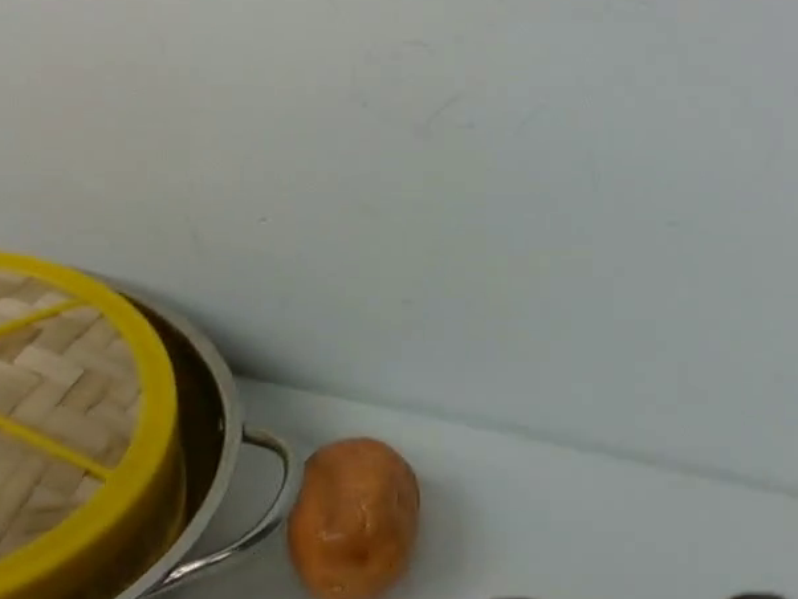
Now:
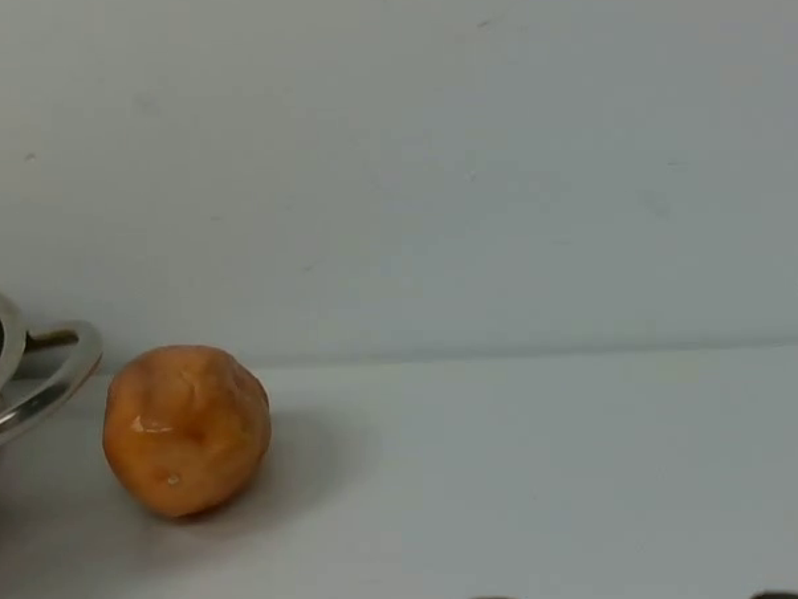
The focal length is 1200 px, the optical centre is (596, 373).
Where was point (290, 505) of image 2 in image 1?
[421, 598]
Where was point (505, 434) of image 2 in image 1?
[605, 560]
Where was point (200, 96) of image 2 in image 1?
[417, 215]
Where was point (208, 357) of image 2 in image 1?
[381, 480]
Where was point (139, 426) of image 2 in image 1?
[322, 537]
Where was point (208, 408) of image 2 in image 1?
[375, 536]
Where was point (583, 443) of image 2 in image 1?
[667, 592]
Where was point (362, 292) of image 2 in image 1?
[515, 381]
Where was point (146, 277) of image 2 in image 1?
[337, 325]
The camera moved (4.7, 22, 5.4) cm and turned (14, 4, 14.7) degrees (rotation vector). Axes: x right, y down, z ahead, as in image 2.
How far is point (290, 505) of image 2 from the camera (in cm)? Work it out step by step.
Match in image 1: (421, 598)
Lens distortion: small
Corrected for the turn = (421, 598) rotated by (-14, -4, -14.7) degrees = (425, 978)
Shift in y = 978 - 505 = 473 px
Pixels from centre = 978 - 373 = 605 px
Depth = (focal length * move down - pixels from centre * move ahead) / shift = (1200 * 22 - 605 * 5.4) / 473 = (26400 - 3267) / 473 = 23133 / 473 = 48.9 cm
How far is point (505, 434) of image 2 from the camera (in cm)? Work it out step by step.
Match in image 1: (605, 560)
Lens distortion: small
Corrected for the turn = (605, 560) rotated by (-14, -4, -14.7) degrees = (609, 878)
Shift in y = 878 - 434 = 444 px
Pixels from centre = 878 - 373 = 505 px
Depth = (focal length * move down - pixels from centre * move ahead) / shift = (1200 * 22 - 505 * 5.4) / 444 = (26400 - 2727) / 444 = 23673 / 444 = 53.3 cm
